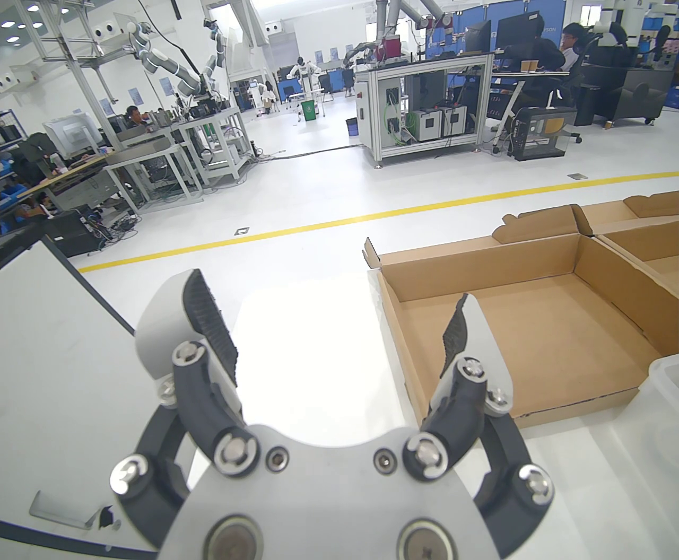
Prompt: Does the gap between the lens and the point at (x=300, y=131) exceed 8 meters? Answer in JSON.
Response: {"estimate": false}

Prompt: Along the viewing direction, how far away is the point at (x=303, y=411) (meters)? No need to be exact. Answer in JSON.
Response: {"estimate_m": 0.3}

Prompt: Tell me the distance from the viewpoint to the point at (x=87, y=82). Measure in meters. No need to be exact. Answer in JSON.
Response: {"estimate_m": 2.9}

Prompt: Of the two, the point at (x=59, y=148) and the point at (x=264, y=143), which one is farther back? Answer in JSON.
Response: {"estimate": "point at (x=264, y=143)"}

